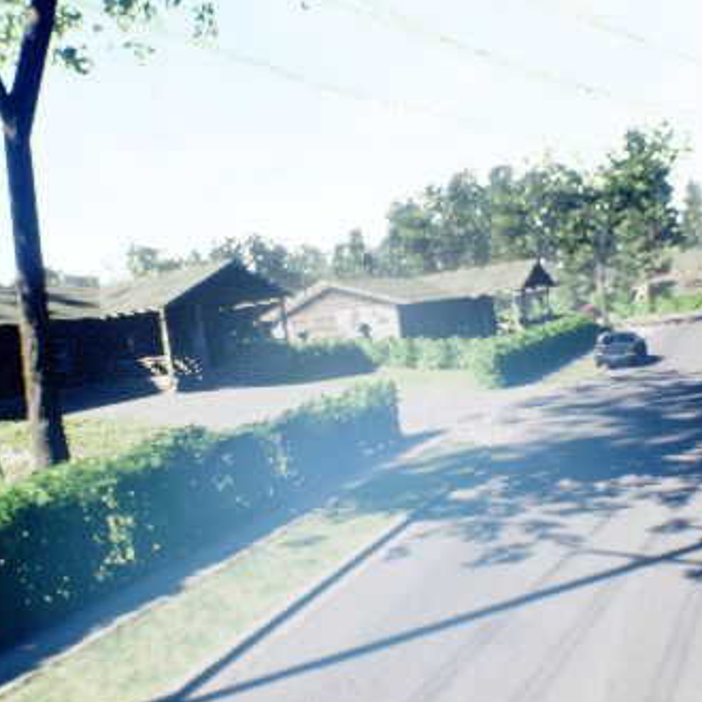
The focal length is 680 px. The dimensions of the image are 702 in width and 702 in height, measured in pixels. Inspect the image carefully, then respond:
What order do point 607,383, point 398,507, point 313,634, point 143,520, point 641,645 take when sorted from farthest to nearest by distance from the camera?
point 607,383 > point 398,507 > point 143,520 > point 313,634 > point 641,645

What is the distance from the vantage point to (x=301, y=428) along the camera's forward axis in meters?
16.5

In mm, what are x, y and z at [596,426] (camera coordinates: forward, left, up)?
(19469, -7071, -2220)

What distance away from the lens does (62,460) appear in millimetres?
13291

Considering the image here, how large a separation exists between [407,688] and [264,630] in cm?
250

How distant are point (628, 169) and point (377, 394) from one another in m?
45.3

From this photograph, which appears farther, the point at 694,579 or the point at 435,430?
the point at 435,430

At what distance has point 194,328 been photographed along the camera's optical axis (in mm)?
42350

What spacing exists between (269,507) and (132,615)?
18.4ft

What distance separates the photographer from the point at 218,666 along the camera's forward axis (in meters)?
8.17

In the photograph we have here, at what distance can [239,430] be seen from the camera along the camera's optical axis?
51.3 feet

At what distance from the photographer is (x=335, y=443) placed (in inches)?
688

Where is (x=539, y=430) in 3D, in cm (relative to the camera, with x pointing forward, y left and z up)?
(1991, -554, -239)

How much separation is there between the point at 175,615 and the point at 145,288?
3026 centimetres

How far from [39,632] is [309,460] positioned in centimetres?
765

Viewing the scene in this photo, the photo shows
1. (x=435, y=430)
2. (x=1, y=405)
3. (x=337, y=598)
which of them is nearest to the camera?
(x=337, y=598)

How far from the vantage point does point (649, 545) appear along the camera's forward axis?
33.7 feet

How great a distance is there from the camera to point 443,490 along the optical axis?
14495 mm

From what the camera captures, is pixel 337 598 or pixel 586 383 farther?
pixel 586 383

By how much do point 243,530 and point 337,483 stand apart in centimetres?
340

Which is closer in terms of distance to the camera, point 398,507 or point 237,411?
point 398,507

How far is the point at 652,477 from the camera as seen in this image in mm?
13801

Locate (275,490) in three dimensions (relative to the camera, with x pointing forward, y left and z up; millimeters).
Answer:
(14969, 1666, -3118)
